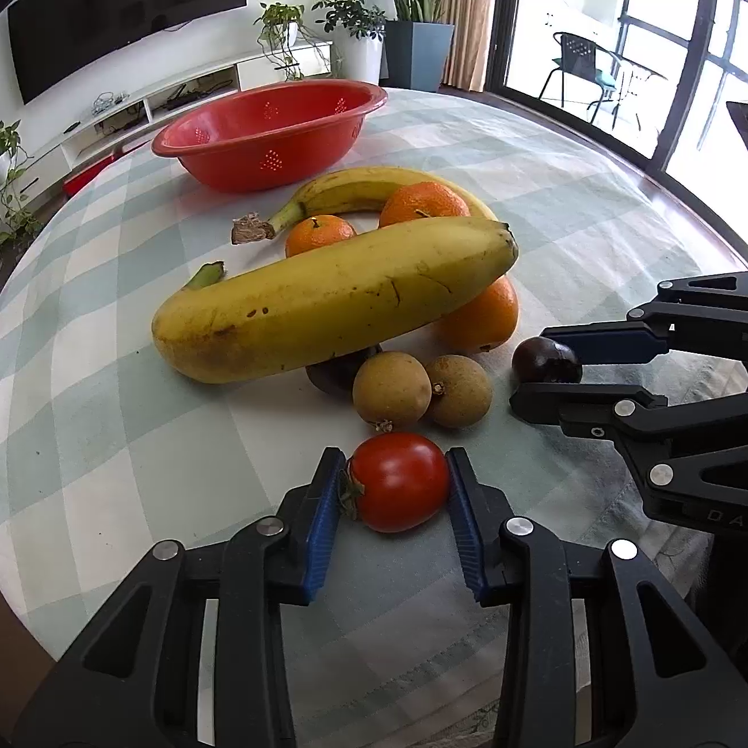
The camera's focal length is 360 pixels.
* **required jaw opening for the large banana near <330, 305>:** 1.3 inches.
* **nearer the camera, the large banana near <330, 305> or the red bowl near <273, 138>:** The large banana.
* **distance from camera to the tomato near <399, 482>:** 3.7 inches.
